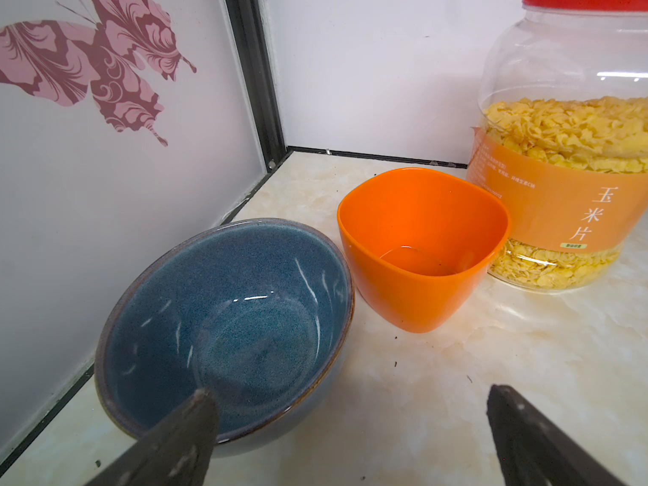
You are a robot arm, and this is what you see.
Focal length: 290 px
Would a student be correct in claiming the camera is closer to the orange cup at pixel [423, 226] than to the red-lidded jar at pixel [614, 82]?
no

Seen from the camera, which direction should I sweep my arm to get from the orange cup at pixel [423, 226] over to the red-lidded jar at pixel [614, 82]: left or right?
right

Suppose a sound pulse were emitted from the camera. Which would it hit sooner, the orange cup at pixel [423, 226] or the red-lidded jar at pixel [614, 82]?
the red-lidded jar

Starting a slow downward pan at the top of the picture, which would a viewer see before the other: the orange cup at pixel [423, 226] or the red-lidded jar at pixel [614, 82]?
the red-lidded jar

